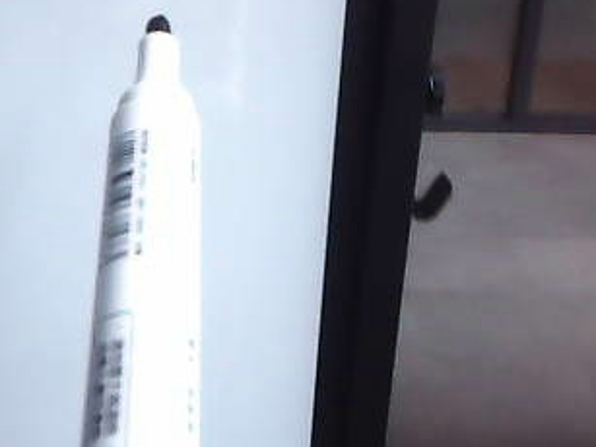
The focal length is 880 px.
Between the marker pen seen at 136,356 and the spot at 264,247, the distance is 334 mm.
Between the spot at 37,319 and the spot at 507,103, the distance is 2950 mm.
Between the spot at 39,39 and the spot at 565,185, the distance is 2582 mm.
